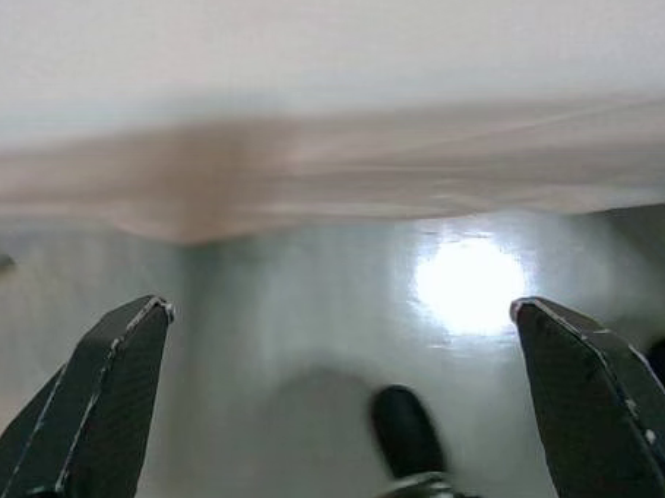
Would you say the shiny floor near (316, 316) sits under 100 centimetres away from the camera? Yes.
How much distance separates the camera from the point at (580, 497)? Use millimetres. About 89 millimetres.
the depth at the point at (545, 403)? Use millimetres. About 104 millimetres.
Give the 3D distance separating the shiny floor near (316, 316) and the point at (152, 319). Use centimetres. About 57.8 centimetres.
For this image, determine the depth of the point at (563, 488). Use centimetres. About 9.5 centimetres.
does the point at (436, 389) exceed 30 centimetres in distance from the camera Yes.
